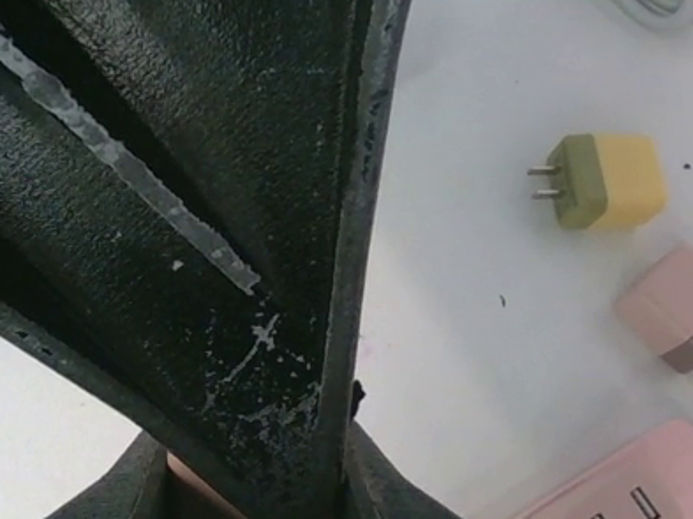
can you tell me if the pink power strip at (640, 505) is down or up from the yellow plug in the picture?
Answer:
down
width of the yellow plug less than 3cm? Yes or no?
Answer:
no
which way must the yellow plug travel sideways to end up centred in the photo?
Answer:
left
